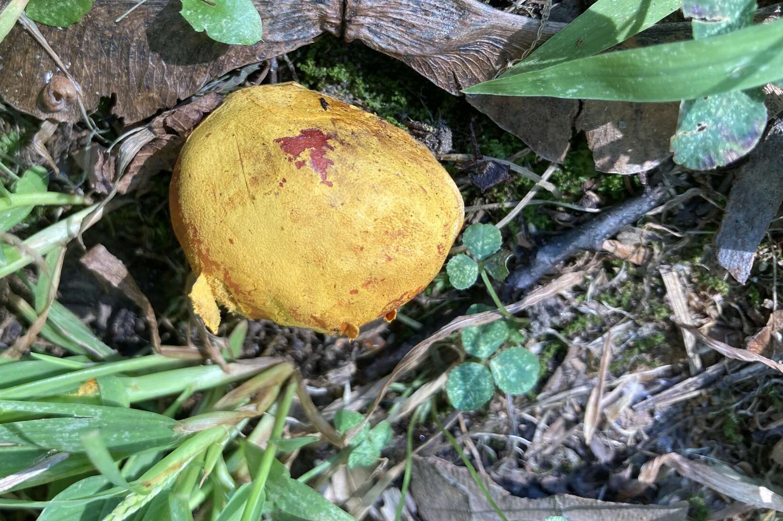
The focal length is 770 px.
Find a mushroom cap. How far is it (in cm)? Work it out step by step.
Position in the image: (309, 212)
Opposite edges: (173, 184), (452, 239)
Apparent size = √((452 - 173)² + (239 - 184)²) = 284 px
Physical size ≈ 3.7 cm
Distance = focal length · physical size / apparent size = 770 · 3.7 / 284 = 10.0 cm
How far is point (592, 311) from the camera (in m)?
0.133
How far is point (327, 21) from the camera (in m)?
0.115
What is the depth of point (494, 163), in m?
0.123
